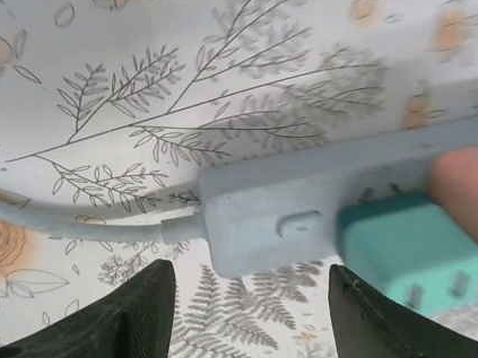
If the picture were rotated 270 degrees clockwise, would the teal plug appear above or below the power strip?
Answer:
above
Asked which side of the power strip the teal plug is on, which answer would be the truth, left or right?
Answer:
right
